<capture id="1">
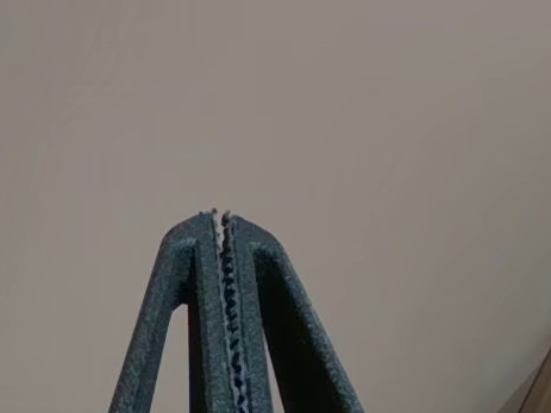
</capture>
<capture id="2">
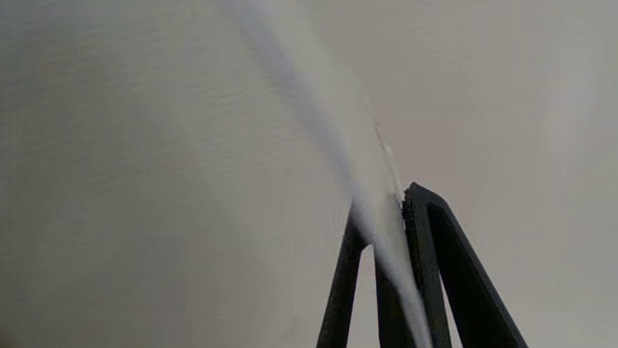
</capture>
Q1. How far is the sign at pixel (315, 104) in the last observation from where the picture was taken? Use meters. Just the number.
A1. 0.208

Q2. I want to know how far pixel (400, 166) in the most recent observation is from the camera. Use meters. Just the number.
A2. 0.240

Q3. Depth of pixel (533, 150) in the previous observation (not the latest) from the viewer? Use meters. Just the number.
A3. 0.701

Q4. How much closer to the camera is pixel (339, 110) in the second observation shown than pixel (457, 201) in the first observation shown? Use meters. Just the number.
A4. 0.498

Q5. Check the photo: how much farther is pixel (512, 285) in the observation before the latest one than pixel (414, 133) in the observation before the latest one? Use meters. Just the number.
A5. 0.143

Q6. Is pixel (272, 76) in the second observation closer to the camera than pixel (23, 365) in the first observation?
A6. Yes

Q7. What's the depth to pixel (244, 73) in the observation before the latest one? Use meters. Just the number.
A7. 0.585

